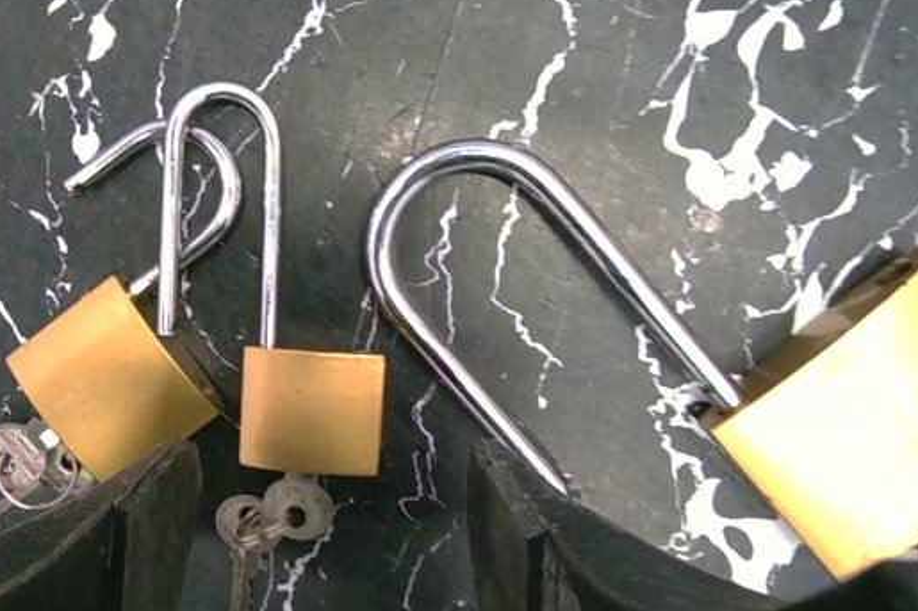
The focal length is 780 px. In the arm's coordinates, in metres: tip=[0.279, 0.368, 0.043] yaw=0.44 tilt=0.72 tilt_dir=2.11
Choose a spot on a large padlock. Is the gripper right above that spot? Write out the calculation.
Large padlock: at (893, 408)
Going straight down, the gripper lands at: (335, 441)
Offset right in the picture: about 0.111 m
Offset up in the picture: about 0.008 m
Picture right, in the arm's axes = (cos(yaw), sin(yaw)) = (cos(0.44), sin(0.44)) = (0.905, 0.426)
Picture up, in the arm's axes = (-sin(yaw), cos(yaw)) = (-0.426, 0.905)
Move = offset right * picture right + offset up * picture up = 0.111 * (0.905, 0.426) + 0.008 * (-0.426, 0.905) = (0.097, 0.055) m
Target = tip + move = (0.279, 0.368) + (0.097, 0.055) = (0.376, 0.423) m
Length of the move = sqrt(0.097^2 + 0.055^2) = 0.112 m
Lined up (within 0.02 m)? 0.112 >= 0.02, so no
